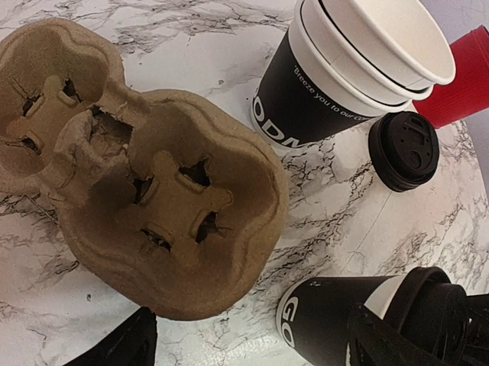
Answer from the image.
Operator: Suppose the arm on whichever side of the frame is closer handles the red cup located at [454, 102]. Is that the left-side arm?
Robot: No
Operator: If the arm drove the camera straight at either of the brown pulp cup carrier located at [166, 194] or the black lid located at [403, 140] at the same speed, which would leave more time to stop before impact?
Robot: The black lid
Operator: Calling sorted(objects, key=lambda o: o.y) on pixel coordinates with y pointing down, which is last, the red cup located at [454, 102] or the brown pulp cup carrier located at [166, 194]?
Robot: The brown pulp cup carrier
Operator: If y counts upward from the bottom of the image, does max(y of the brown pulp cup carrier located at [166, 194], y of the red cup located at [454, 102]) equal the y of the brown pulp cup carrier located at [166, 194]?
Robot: No
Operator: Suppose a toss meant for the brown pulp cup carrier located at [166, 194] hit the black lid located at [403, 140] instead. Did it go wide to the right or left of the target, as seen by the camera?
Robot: Right
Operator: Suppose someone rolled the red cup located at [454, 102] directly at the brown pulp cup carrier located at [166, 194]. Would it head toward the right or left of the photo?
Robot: Left
